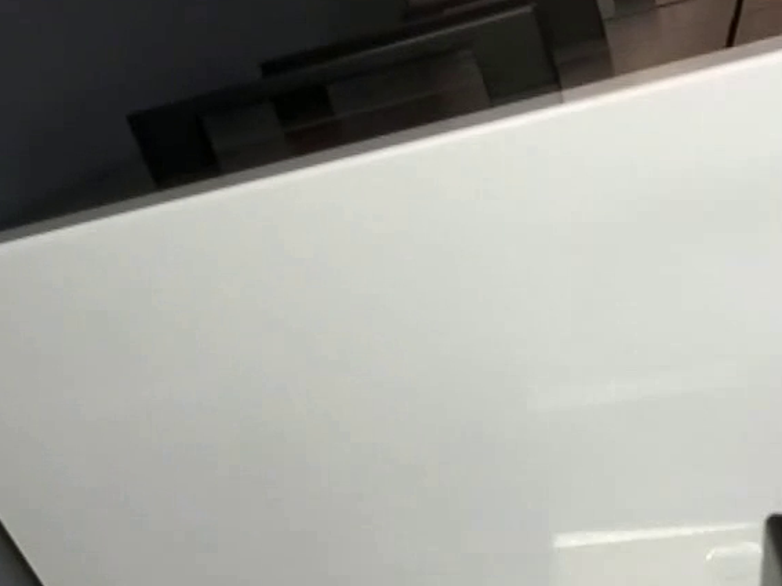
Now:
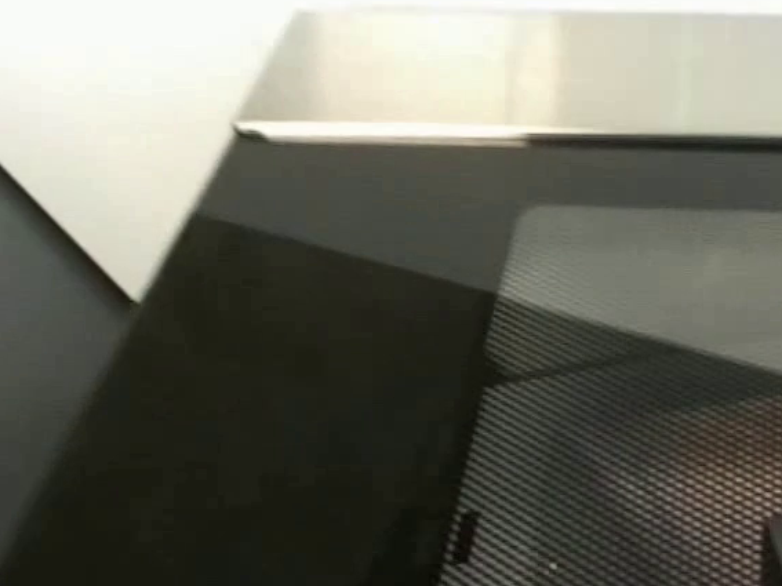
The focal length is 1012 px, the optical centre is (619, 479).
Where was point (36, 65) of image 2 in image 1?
[70, 480]
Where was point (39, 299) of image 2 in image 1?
out of view
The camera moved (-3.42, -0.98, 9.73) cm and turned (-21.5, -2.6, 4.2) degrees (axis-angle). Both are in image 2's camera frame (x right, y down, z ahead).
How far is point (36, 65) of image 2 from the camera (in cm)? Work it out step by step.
Match in image 1: (70, 480)
Lens distortion: small
With the camera's turn undone = (70, 480) rotated by (21.5, 2.6, -4.2) degrees = (82, 129)
Shift in y = 129 - 65 = 64 px
Pixels from centre = 129 - 479 = -350 px
Depth = (focal length · move down - pixels from centre · move ahead) / shift = (1012 · (-0.98) - (-350) · 9.73) / 64 = (-991.76 - (-3405.5)) / 64 = 2413.74 / 64 = 37.7 cm
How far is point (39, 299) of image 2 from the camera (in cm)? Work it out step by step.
Match in image 1: out of view, so can't triangulate
Depth by eye ≈ 44.6 cm
